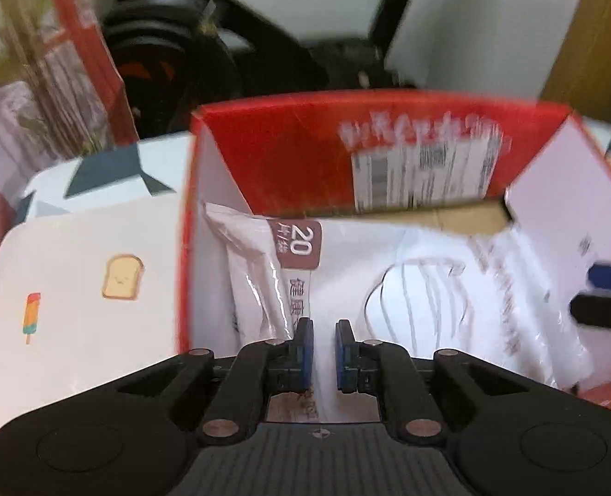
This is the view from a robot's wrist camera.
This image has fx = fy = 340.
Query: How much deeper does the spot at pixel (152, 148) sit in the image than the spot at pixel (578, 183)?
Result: about 0.15 m
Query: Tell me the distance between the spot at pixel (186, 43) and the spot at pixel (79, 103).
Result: about 0.29 m
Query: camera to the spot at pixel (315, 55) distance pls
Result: about 0.55 m
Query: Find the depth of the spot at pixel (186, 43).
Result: about 0.61 m
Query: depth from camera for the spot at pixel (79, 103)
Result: about 0.45 m
